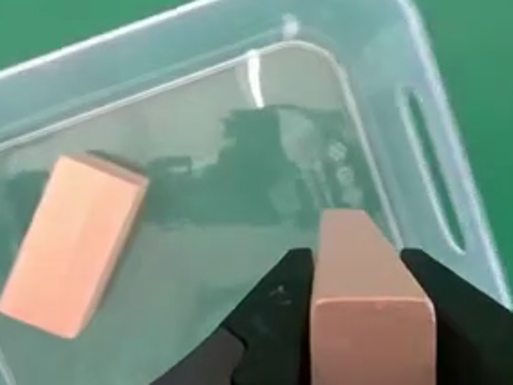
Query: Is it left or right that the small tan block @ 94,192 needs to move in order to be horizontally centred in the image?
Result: right
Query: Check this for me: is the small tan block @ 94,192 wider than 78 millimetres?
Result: no
